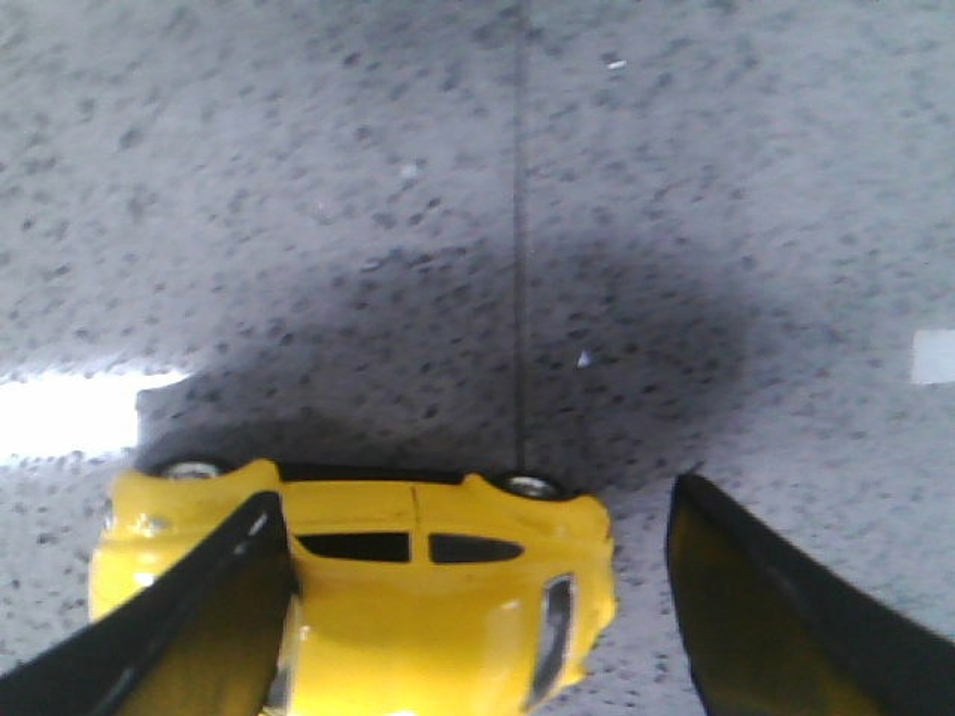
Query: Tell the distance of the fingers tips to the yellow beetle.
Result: 0.01 m
